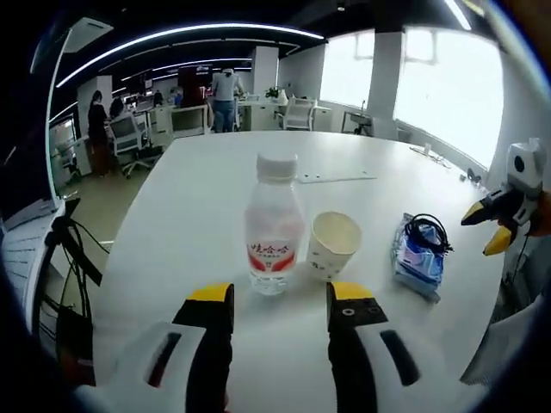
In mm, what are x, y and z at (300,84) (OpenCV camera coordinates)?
(614, -3702, 4696)

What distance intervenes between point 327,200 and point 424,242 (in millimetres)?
236

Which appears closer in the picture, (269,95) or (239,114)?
(239,114)

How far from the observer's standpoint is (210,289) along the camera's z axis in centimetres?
9.2

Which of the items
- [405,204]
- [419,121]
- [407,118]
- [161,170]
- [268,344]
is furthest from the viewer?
[407,118]

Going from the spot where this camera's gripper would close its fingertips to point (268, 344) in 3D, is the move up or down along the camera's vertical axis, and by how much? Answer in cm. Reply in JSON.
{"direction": "down", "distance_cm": 10.6}

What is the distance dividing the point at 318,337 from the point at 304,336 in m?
0.016

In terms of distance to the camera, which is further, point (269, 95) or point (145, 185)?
point (269, 95)

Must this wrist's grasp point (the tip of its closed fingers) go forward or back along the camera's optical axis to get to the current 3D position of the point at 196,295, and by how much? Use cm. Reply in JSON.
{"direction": "back", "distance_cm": 4.2}

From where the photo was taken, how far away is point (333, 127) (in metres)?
3.507

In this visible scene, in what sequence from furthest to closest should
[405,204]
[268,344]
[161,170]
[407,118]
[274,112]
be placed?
[274,112]
[407,118]
[161,170]
[405,204]
[268,344]

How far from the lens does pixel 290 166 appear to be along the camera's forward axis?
12.6 centimetres

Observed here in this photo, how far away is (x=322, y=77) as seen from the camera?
372.9 cm

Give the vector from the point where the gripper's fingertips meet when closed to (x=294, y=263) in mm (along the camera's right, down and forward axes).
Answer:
(17, 11, 59)

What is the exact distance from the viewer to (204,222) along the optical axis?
12.43 inches

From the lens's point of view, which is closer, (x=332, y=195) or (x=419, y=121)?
(x=332, y=195)

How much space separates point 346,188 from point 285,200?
36.9 centimetres

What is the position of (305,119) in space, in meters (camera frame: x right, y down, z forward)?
(0.415, -1.466, 2.848)

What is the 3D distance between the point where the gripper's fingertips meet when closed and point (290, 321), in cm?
10.8

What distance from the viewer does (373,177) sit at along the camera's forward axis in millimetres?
542

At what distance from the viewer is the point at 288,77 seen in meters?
5.169

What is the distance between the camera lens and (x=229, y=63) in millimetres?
4477

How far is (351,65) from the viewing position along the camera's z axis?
278.1cm

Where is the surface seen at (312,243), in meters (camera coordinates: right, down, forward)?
(0.036, 0.046, 0.207)

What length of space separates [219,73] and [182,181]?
246.1 centimetres

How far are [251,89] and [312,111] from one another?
3383 mm

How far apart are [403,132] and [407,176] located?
2109 millimetres
